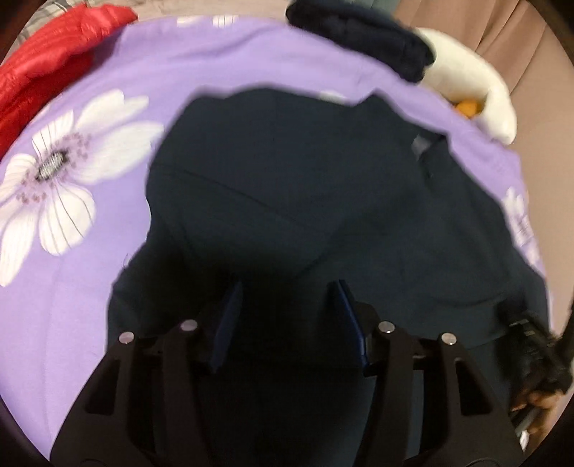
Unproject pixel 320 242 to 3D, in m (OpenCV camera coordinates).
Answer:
(0.020, 0.008, 0.134)

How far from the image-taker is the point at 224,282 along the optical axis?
0.11 m

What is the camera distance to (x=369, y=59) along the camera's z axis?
31.0 centimetres

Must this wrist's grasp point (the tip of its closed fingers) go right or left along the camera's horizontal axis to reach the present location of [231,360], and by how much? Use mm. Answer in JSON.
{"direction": "left", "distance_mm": 27}

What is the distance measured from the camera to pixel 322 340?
11.0 cm

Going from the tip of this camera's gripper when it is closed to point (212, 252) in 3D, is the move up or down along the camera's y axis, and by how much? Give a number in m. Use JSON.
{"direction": "up", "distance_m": 0.023}

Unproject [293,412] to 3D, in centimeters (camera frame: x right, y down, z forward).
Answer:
(0.3, 9.5, 8.5)

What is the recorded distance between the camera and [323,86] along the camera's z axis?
296 millimetres

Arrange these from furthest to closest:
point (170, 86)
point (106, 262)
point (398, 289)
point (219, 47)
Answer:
1. point (219, 47)
2. point (170, 86)
3. point (398, 289)
4. point (106, 262)

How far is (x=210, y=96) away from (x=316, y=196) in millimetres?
139

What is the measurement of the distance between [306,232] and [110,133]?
219 mm

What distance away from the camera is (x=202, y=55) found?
0.833 ft

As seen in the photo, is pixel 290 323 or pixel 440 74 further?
pixel 440 74

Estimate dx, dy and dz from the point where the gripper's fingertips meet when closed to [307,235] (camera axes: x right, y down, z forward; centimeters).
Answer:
(1.3, -3.1, 0.2)

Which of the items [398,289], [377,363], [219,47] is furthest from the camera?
[219,47]

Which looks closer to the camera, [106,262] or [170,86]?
[106,262]

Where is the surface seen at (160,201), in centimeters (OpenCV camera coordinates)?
(-7.2, -1.6, 11.1)

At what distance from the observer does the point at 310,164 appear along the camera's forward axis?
6.56 inches

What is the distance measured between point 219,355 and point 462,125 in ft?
1.99

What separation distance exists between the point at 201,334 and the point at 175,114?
0.21 metres

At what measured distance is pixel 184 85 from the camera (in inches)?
8.58

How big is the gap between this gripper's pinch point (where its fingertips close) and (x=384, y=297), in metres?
0.07

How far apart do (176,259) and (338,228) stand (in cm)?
10.2

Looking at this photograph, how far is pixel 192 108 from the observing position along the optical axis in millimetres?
159

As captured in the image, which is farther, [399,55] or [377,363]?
[399,55]

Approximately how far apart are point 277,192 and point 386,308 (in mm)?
105

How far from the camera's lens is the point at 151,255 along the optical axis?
105 millimetres
